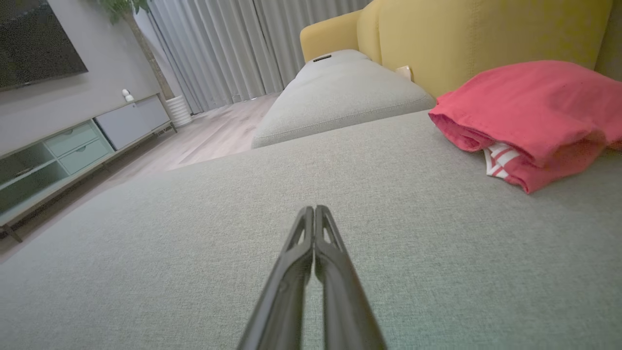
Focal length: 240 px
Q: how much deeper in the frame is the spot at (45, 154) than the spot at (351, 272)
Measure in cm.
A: 153.7 centimeters
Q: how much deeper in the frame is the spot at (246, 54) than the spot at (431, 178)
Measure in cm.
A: 321.8 centimeters
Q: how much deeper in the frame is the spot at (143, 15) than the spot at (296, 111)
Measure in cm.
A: 242.1 centimeters
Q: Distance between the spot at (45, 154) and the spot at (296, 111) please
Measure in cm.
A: 204.0 centimeters
